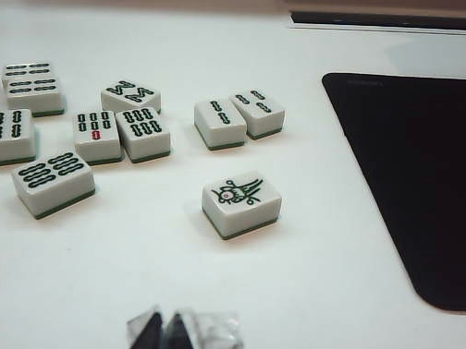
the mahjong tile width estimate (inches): 1.9
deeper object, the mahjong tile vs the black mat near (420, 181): black mat
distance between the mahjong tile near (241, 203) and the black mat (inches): 5.9
